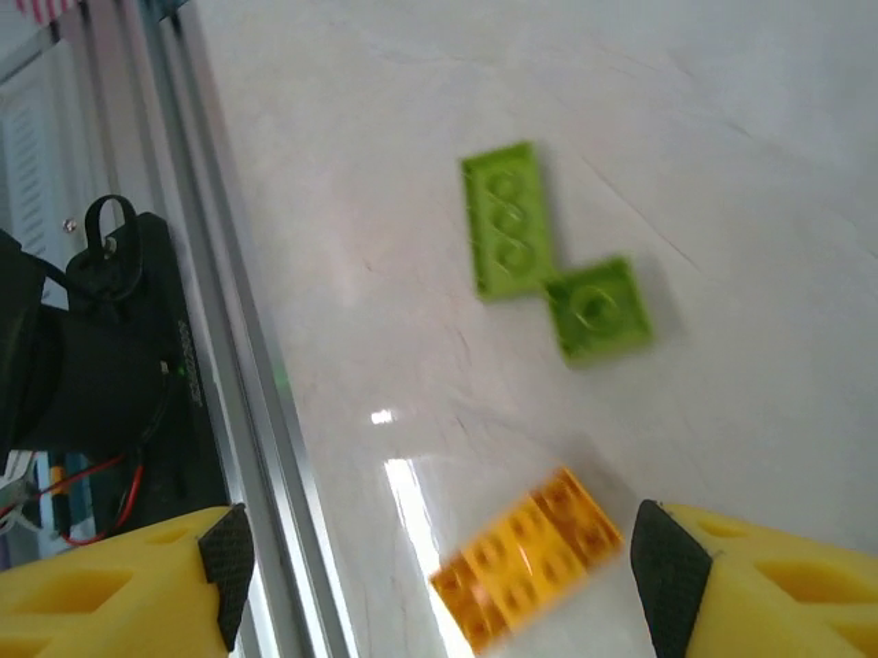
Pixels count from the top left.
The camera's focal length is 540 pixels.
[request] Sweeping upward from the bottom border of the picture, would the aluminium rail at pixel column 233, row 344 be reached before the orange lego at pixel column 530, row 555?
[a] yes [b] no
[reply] [b]
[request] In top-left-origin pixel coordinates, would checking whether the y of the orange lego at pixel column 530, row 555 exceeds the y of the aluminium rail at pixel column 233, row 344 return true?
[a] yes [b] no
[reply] [a]
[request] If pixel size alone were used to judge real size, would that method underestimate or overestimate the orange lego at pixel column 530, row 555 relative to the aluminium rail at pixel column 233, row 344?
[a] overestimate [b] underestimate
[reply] [a]
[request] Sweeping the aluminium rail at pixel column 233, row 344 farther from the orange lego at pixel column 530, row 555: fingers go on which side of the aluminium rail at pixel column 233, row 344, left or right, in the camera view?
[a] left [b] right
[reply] [b]
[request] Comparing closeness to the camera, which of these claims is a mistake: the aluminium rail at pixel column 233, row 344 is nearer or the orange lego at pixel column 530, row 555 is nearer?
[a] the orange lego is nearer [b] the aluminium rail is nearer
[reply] [b]
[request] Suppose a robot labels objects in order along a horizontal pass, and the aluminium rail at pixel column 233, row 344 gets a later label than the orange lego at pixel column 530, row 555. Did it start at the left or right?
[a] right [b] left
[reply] [a]
